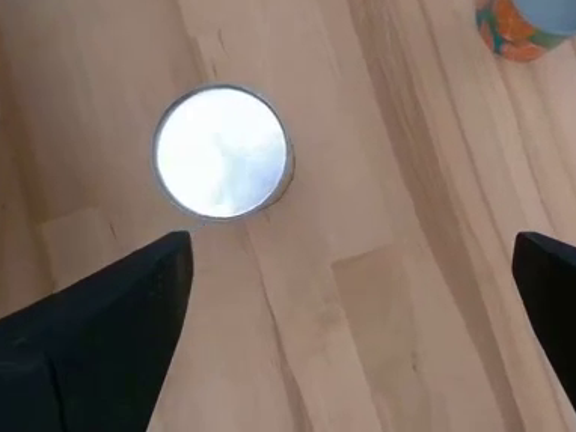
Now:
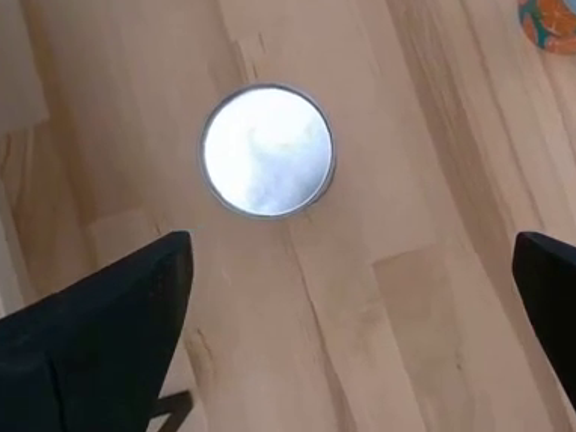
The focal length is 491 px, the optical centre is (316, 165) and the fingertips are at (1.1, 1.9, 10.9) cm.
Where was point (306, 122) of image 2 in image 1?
[262, 123]
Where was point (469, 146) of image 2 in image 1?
[427, 148]
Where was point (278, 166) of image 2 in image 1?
[233, 167]
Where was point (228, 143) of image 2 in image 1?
[182, 144]
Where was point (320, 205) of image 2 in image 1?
[278, 205]
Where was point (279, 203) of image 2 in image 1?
[235, 204]
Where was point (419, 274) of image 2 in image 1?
[378, 275]
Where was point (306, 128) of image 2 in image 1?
[261, 130]
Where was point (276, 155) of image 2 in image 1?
[232, 156]
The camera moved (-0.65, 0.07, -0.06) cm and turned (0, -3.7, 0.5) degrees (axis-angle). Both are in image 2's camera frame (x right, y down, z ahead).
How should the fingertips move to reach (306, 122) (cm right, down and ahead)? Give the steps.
Match in image 1: (262, 123)
Lens distortion: small, but the shift is too small to rely on once the turn is undone
Depth by eye ≈ 24.3 cm
Right of the camera = (x − centre x) × depth ÷ focal length = (306 − 316) × 24.3 ÷ 491 = -0.5 cm
Down from the camera = (y − centre y) × depth ÷ focal length = (122 − 165) × 24.3 ÷ 491 = -2.1 cm
From the fingertips = (right, down, depth) − fingertips = (-0.5, -2.1, 24.3) − (1.1, 1.9, 10.9) = (-1.6, -4.0, 13.4) cm
Between the fingers? no
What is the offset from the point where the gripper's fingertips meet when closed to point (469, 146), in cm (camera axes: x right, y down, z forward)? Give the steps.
Match in image 1: (427, 148)
Lens distortion: small
With the camera's turn undone = (427, 148) rotated by (0, 3.7, -0.5) degrees = (461, 147)
Parallax in x = 461 − 469 = -8 px, too small to triangulate
Depth by eye ≈ 33.7 cm
Right of the camera = (x − centre x) × depth ÷ focal length = (469 − 316) × 33.7 ÷ 491 = 10.5 cm
Down from the camera = (y − centre y) × depth ÷ focal length = (146 − 165) × 33.7 ÷ 491 = -1.3 cm
From the fingertips = (right, down, depth) − fingertips = (10.5, -1.3, 33.7) − (1.1, 1.9, 10.9) = (9.4, -3.2, 22.8) cm
Between the fingers? no
